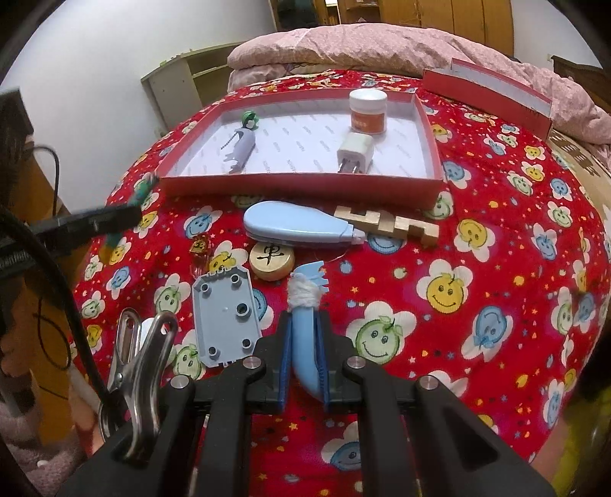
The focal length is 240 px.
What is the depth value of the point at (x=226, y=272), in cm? 16
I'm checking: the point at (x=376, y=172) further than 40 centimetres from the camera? no
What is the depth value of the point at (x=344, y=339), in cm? 9
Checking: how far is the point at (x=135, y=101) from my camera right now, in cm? 94
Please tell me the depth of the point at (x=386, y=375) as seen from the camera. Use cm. 7
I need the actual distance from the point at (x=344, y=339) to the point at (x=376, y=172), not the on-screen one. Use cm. 15
